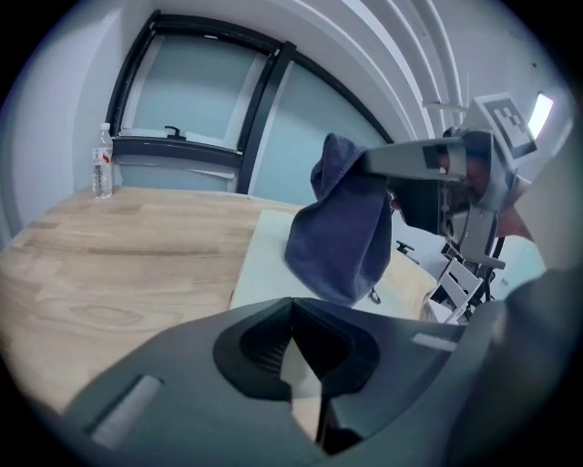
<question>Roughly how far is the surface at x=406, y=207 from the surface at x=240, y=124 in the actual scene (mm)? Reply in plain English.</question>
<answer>The surface at x=240, y=124 lies at a distance from the surface at x=406, y=207 of about 1002 mm.</answer>
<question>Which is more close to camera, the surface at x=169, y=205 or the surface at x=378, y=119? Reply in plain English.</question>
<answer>Of the two, the surface at x=169, y=205 and the surface at x=378, y=119, the one nearest the camera is the surface at x=169, y=205.</answer>
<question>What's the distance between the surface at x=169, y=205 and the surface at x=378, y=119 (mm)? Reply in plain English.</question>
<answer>A straight line from the surface at x=169, y=205 to the surface at x=378, y=119 would be 1907 mm long.</answer>
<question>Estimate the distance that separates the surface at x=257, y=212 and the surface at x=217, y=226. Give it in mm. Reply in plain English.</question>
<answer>In the real scene, the surface at x=257, y=212 and the surface at x=217, y=226 are separated by 183 mm, point to point.</answer>
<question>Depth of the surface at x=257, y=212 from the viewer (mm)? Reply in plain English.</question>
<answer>The scene depth at the surface at x=257, y=212 is 478 mm.</answer>
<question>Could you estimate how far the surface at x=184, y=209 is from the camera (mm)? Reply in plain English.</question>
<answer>Looking through the camera, the surface at x=184, y=209 is about 334 mm away.</answer>
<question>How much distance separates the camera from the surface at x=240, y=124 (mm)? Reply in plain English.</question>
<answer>The surface at x=240, y=124 appears at a camera distance of 722 mm.</answer>
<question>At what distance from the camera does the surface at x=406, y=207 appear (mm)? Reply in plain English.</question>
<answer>The estimated depth of the surface at x=406, y=207 from the camera is 119 mm.</answer>
